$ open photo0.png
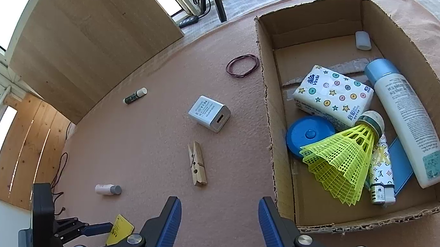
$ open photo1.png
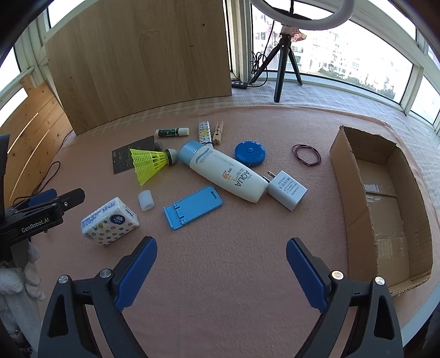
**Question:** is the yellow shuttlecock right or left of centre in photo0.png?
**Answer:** right

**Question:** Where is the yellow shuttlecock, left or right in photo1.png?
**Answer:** left

